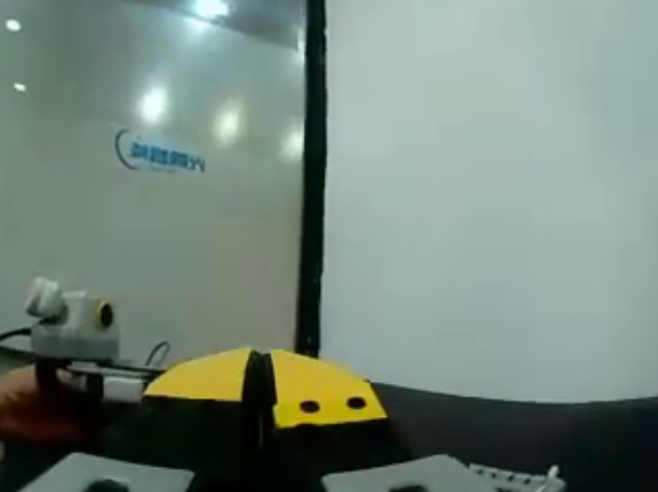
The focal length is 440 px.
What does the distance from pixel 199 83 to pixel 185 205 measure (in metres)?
0.346

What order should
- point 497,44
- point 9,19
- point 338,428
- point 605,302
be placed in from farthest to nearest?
1. point 9,19
2. point 497,44
3. point 605,302
4. point 338,428

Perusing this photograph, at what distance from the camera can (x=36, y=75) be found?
33.27 inches

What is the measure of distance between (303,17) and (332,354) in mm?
1061

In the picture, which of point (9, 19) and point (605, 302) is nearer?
point (605, 302)

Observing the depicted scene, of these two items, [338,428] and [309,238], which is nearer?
[338,428]

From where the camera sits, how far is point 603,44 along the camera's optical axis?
527 mm

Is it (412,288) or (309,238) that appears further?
(309,238)

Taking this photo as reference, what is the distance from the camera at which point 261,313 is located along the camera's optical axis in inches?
44.53

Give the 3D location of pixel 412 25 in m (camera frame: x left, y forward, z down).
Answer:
(-0.214, 0.931, -0.511)

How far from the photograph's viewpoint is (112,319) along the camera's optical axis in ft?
1.188

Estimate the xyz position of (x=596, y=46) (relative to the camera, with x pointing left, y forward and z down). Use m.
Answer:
(-0.436, 0.539, -0.277)

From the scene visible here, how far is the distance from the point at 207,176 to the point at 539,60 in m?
0.822

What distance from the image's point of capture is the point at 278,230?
1175 mm

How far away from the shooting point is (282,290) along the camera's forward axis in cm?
116.8

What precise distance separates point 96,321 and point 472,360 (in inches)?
24.56

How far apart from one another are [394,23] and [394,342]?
763 millimetres

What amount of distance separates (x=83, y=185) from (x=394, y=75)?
31.43 inches

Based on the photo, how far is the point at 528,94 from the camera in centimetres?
66.7

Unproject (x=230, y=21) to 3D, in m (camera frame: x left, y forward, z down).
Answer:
(0.289, 1.162, -0.671)

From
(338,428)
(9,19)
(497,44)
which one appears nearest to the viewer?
(338,428)

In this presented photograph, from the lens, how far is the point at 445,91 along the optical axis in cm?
84.1

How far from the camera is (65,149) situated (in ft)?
2.911
